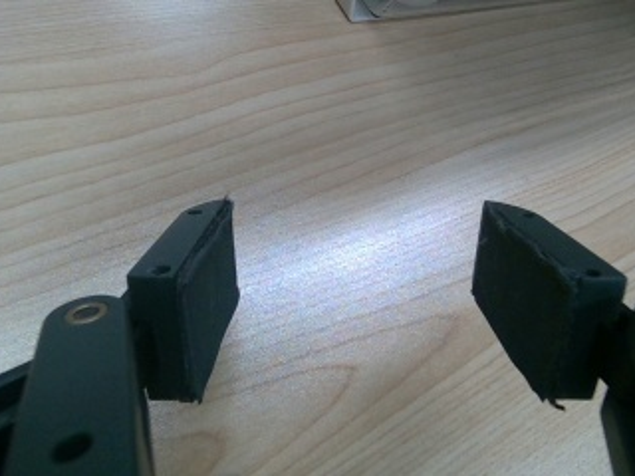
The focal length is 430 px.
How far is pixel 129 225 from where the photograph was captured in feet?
0.43

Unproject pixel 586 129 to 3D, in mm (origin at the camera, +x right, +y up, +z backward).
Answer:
(126, 51, -197)

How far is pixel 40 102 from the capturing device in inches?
5.73

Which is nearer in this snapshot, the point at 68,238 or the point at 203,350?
the point at 203,350

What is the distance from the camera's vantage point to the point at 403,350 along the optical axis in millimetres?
131

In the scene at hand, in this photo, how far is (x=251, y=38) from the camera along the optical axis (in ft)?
0.59

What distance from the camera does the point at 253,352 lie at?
122 millimetres

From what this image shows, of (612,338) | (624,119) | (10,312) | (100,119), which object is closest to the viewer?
(612,338)

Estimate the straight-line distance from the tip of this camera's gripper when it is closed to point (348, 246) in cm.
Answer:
3.7

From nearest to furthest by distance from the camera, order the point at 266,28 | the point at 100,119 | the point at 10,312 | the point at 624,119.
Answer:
the point at 10,312 < the point at 100,119 < the point at 266,28 < the point at 624,119

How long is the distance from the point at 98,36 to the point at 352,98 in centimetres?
9.9

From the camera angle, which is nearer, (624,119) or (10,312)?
(10,312)

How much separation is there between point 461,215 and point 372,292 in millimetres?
49

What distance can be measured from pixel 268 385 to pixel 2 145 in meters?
0.11

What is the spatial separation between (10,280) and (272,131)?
0.09 meters

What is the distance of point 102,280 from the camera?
0.404ft

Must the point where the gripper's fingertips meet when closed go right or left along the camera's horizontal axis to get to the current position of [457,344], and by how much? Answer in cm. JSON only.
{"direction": "right", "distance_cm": 3.7}

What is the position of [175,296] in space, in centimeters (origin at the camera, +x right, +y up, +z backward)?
(-2.4, -1.0, -7.3)

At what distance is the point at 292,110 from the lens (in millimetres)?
166

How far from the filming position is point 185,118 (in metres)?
0.15

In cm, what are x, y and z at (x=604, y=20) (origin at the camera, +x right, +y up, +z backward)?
(16.9, 12.8, -24.7)

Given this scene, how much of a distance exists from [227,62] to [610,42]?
215mm

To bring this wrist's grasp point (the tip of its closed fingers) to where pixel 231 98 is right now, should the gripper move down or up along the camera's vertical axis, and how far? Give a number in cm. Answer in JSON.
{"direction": "up", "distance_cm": 4.8}

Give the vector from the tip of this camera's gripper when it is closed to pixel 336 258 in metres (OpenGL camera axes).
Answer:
(-0.002, -0.011, -0.033)

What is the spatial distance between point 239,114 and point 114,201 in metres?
0.06

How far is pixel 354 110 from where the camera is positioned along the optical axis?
17.3 centimetres

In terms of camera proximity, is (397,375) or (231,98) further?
(231,98)
